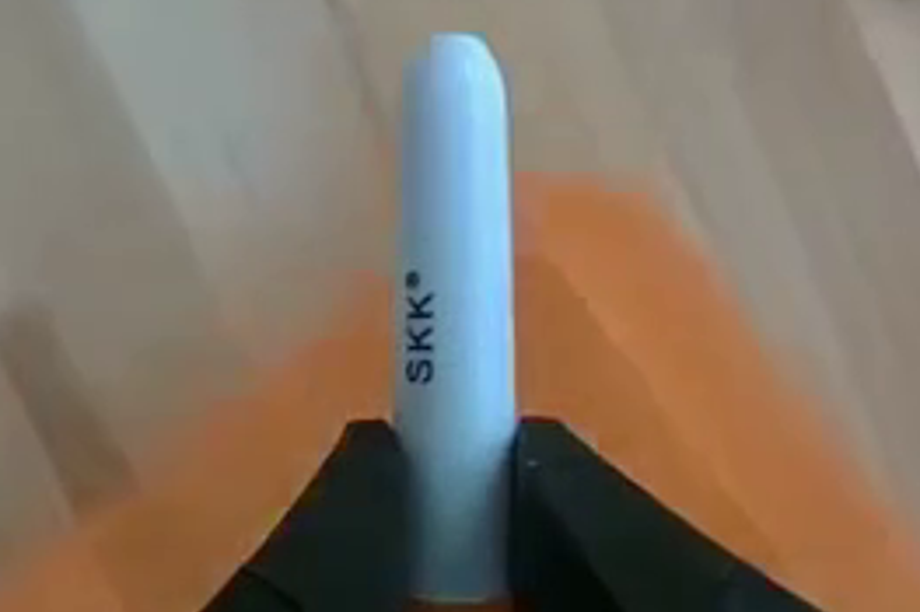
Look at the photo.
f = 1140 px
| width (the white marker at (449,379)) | 1 cm |
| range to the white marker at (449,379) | 10 cm |
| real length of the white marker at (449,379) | 5 cm |
